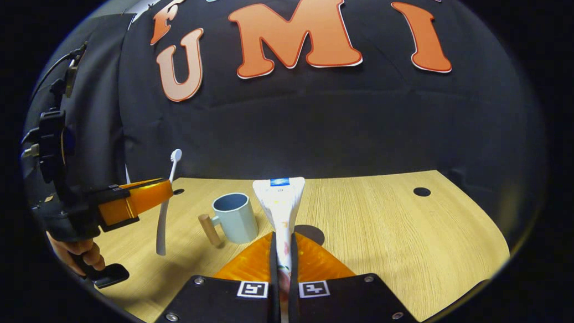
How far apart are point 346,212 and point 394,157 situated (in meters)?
0.259

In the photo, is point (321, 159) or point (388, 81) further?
point (321, 159)

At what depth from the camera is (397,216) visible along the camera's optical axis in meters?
0.305

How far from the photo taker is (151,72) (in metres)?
0.518

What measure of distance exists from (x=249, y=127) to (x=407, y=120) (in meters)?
0.475

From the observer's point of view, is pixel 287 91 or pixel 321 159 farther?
pixel 321 159

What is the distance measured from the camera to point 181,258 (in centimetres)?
25.1

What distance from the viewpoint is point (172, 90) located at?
1.782 ft

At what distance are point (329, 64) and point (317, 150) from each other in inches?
11.06

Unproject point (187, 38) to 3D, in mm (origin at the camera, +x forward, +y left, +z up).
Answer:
(419, 362, 513)

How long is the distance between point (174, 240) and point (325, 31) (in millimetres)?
686

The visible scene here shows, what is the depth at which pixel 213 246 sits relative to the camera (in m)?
0.293

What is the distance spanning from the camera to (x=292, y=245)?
117mm

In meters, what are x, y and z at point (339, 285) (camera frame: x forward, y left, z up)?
(0.063, -0.026, -0.068)

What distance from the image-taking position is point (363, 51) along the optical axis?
1.109 feet

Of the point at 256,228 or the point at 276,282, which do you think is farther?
the point at 256,228

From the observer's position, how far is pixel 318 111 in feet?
1.513

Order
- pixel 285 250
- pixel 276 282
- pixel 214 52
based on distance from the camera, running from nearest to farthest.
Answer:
pixel 276 282 < pixel 285 250 < pixel 214 52

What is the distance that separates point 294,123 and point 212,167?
0.393m

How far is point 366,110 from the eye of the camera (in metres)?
0.423

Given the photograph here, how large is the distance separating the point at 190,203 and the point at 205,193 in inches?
3.01

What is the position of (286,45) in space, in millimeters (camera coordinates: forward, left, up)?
(381, -2, 353)

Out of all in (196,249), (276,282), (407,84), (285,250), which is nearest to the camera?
(276,282)
